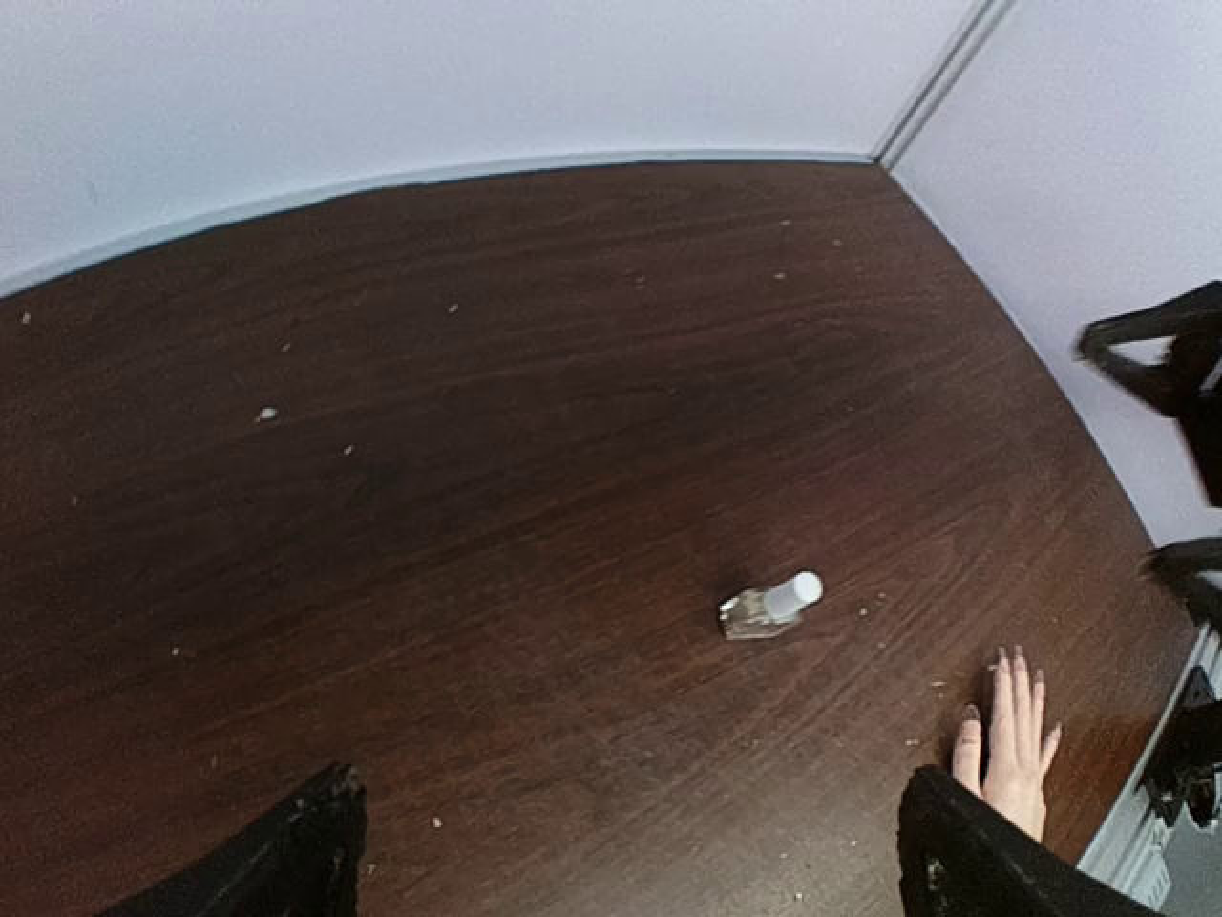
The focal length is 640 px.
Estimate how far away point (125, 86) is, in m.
0.27
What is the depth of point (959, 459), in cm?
49.2
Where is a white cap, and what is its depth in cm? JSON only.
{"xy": [795, 593], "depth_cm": 30.5}
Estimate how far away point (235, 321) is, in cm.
34.6
